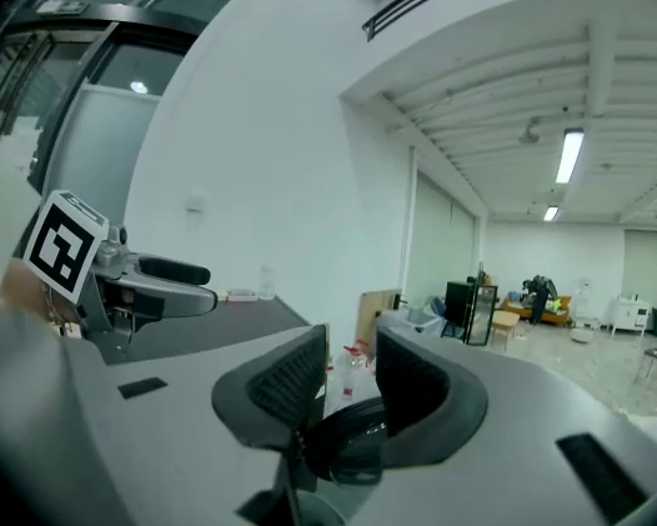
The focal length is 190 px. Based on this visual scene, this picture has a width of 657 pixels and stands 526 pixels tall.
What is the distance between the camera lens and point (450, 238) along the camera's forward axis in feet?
10.293

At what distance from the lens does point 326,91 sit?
1.190 metres

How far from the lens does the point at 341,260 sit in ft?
5.077

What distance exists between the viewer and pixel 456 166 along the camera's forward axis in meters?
2.445

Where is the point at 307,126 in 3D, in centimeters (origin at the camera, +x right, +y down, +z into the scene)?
(-17.7, -99.5, 118.0)

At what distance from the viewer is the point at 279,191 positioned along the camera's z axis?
1174mm

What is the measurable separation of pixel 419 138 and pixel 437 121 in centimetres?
31.0

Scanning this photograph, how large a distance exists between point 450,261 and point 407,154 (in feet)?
7.736

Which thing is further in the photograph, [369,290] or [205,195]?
[369,290]

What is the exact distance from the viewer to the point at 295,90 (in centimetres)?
105.7

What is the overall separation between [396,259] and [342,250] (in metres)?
0.762

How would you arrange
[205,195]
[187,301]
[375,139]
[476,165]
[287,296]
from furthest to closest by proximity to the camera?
1. [476,165]
2. [375,139]
3. [287,296]
4. [205,195]
5. [187,301]

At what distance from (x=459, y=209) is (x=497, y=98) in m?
2.749

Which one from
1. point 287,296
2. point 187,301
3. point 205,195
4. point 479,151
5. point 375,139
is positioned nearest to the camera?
point 187,301

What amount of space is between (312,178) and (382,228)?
0.871m

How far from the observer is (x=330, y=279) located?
4.951 feet

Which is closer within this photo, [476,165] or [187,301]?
[187,301]

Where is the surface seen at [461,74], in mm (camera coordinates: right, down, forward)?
(1076, -1549, 856)

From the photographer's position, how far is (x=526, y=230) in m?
3.416

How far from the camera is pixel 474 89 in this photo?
951mm

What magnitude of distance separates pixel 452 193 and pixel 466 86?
2.336m

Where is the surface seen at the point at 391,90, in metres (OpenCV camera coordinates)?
(0.578, -1.670, 1.313)

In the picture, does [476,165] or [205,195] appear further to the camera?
[476,165]
